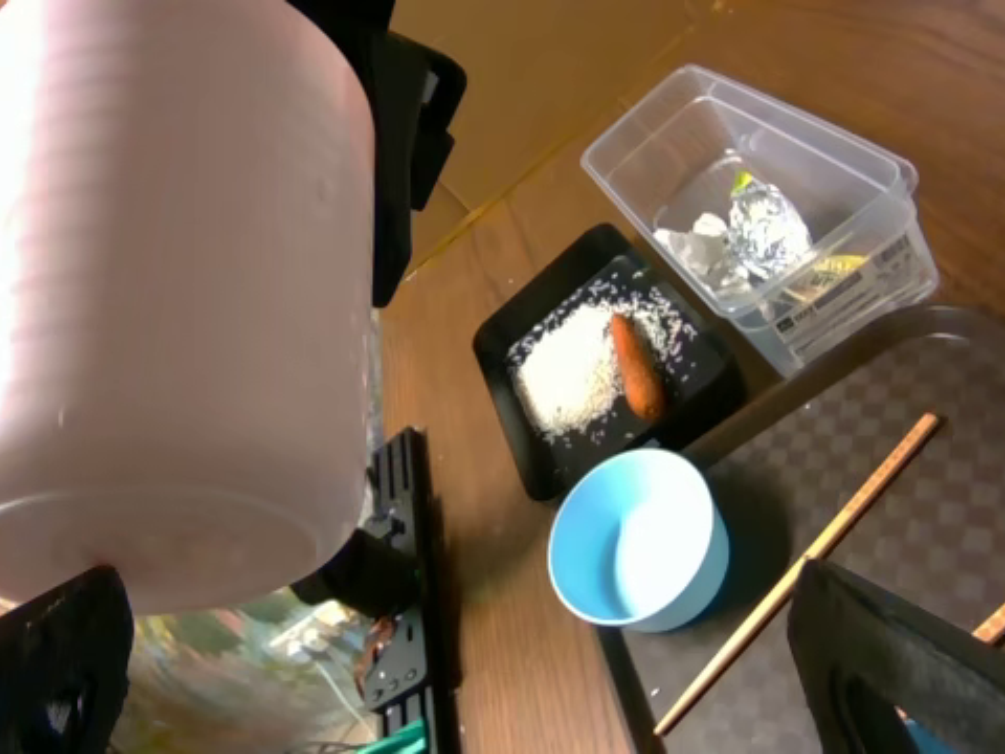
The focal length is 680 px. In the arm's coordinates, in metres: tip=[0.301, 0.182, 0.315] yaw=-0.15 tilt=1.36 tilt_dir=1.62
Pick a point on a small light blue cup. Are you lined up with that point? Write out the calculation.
Small light blue cup: at (639, 545)
Spot straight below the gripper: below the picture
Gap right in the picture ≈ -0.114 m
Gap up in the picture ≈ 0.228 m
Picture right, in the arm's axes = (cos(yaw), sin(yaw)) = (cos(-0.15), sin(-0.15)) = (0.989, -0.149)
Picture up, in the arm's axes = (-sin(yaw), cos(yaw)) = (0.149, 0.989)
Move = gap right · picture right + gap up · picture up = -0.114 · (0.989, -0.149) + 0.228 · (0.149, 0.989) = (-0.079, 0.242) m
Target = tip + move = (0.301, 0.182) + (-0.079, 0.242) = (0.222, 0.424) m
Distance to move = √((-0.079)² + 0.242²) = 0.255 m
Lined up (within 0.02 m)? 0.255 ≥ 0.02, so no
